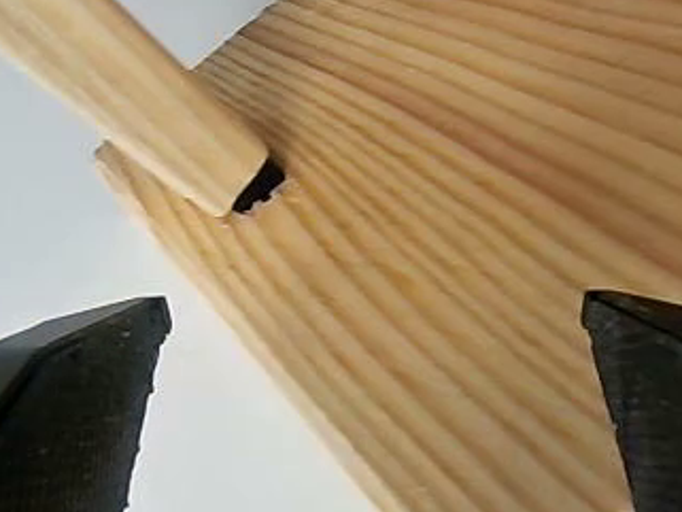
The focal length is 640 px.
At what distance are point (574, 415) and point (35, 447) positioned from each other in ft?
0.288

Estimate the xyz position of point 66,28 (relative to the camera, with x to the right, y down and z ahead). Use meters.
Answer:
(-0.058, -0.048, 0.140)

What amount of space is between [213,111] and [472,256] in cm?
7.6

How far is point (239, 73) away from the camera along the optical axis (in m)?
0.222

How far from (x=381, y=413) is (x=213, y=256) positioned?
7.0cm

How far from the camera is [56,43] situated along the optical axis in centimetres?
14.0

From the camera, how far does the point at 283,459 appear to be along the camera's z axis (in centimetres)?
13.5

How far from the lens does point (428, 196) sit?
0.512ft

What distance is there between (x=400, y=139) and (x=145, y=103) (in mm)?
65

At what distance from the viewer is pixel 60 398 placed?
0.233ft

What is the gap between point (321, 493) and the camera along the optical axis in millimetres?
127

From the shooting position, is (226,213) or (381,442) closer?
(381,442)

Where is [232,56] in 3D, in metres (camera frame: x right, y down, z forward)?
(-0.038, -0.071, 0.231)

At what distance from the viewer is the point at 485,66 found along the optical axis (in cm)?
17.4

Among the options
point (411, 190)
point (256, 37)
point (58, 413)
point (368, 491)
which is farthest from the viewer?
point (256, 37)

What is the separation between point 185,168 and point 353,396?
0.249ft

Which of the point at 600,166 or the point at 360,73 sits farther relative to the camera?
the point at 360,73

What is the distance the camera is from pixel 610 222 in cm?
13.2

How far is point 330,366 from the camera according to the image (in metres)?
0.139

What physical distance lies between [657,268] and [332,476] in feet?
0.248

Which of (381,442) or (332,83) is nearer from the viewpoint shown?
(381,442)

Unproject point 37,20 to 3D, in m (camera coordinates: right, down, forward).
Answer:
(-0.063, -0.049, 0.136)

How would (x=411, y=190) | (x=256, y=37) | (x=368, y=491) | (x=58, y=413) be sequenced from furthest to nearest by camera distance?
(x=256, y=37)
(x=411, y=190)
(x=368, y=491)
(x=58, y=413)
